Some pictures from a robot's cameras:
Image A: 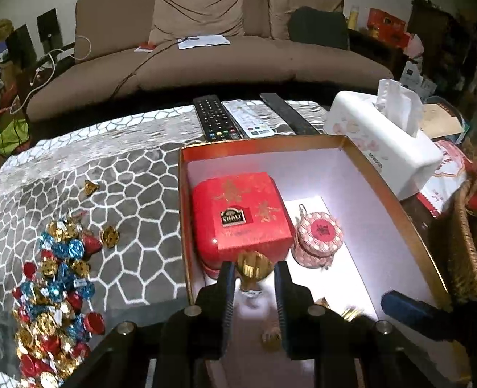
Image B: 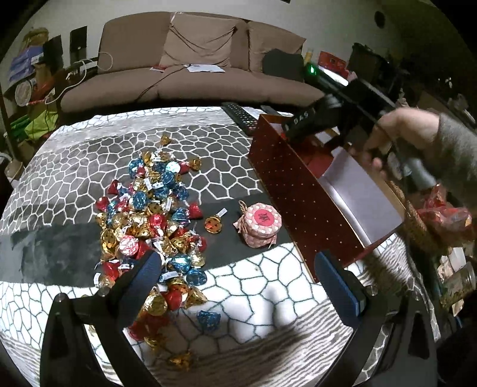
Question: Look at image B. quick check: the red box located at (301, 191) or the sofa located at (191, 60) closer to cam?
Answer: The red box

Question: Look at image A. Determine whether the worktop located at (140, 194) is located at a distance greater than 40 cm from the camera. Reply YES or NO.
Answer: NO

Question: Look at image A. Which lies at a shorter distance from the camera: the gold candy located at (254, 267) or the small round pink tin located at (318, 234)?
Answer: The gold candy

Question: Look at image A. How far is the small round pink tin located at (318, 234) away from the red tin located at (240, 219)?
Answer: 7.3 cm

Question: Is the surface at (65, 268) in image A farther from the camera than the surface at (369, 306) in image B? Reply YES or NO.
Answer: YES

